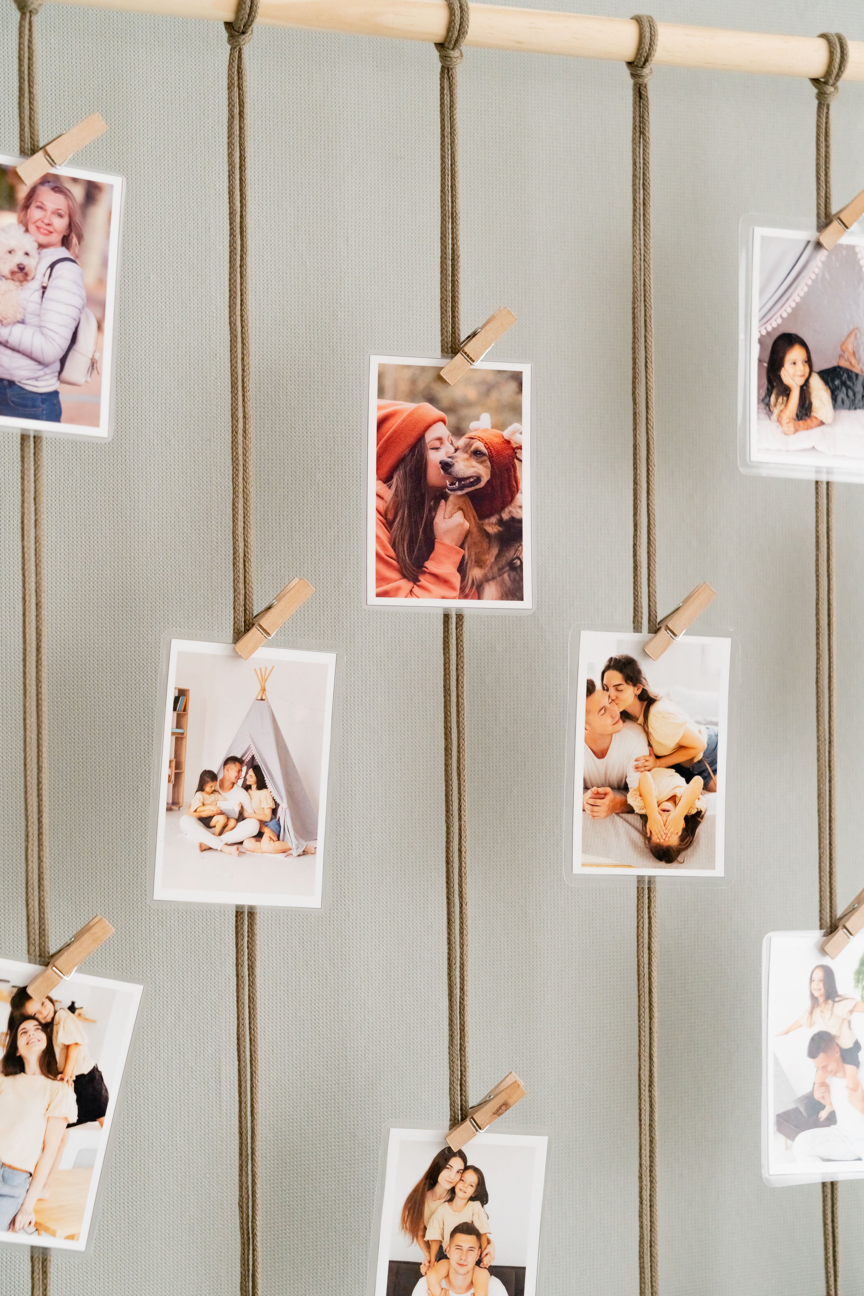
By real-world size, the winner out of the wooden clothespin located at <61, 148> and the photo of woman kissing dog located at <447, 487> is the photo of woman kissing dog.
The real width of the photo of woman kissing dog located at <447, 487> is roughly 10.3cm.
The distance between the lens and the wooden clothespin located at <61, 148> is 98.0cm.
